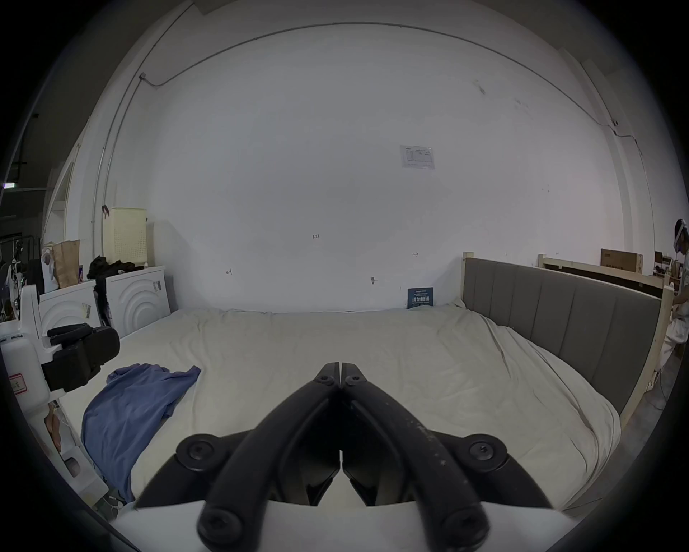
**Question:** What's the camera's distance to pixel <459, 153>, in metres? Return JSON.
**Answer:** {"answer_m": 1.092}

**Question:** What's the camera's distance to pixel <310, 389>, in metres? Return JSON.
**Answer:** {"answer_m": 0.081}

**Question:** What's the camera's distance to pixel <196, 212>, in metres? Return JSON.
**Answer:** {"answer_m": 1.212}

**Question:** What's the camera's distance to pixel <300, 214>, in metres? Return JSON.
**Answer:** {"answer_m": 1.199}

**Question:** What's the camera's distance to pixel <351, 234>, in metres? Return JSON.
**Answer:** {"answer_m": 1.209}

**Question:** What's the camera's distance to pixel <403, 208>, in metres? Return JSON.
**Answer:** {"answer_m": 1.173}

